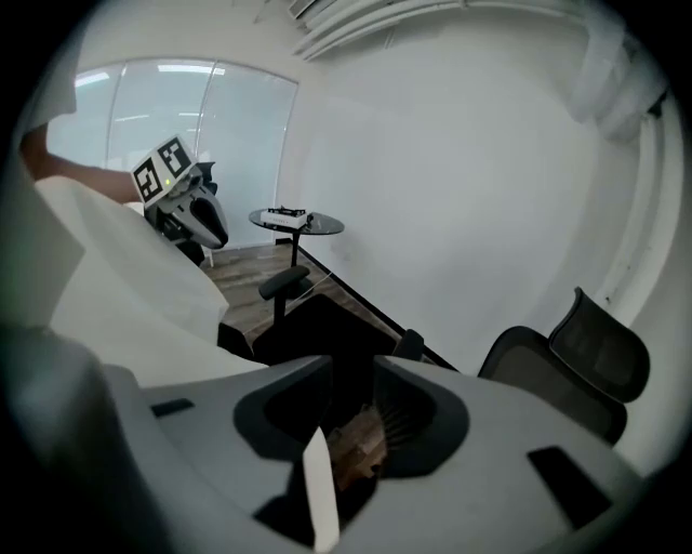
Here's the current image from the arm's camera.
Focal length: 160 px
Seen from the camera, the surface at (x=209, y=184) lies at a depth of 888 mm.
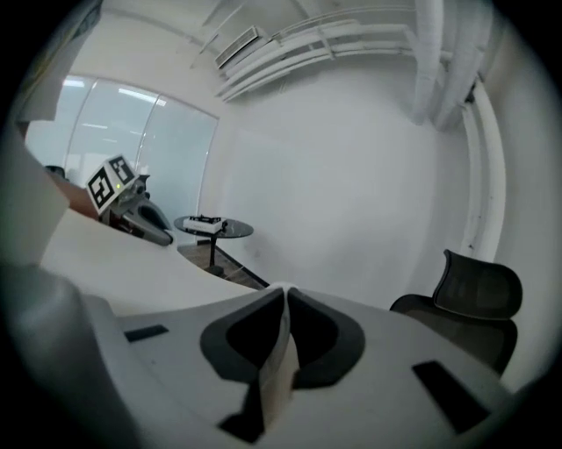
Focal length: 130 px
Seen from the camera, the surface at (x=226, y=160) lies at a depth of 2126 mm.
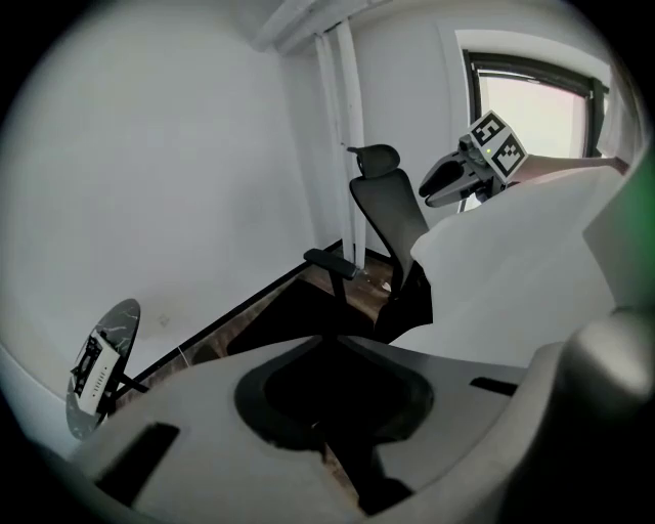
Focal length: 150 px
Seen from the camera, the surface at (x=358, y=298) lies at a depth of 1353 mm.
